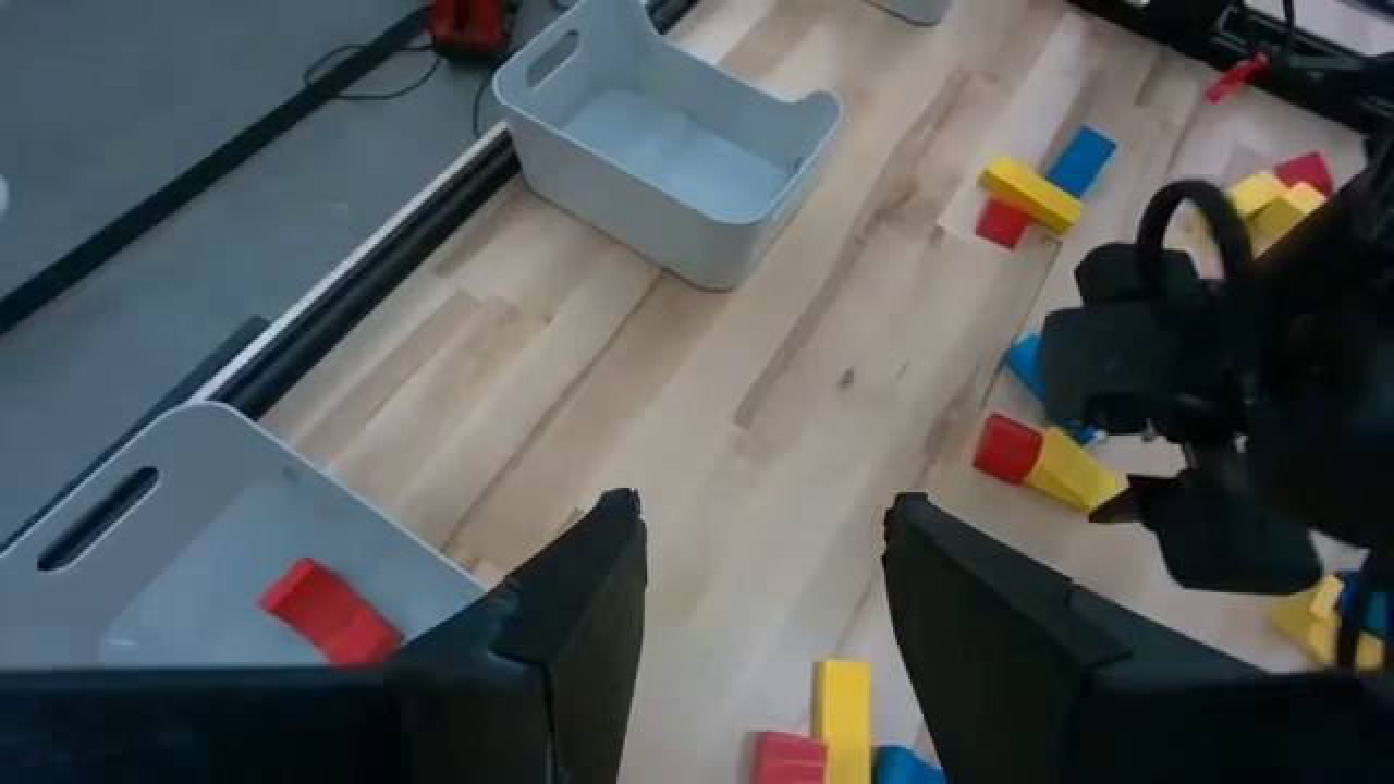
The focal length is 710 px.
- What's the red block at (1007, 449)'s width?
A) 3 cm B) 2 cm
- A
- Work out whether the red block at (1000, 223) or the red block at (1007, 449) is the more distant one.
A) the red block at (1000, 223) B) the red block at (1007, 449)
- A
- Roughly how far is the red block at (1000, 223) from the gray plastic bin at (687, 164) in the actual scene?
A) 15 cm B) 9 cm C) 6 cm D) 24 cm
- D
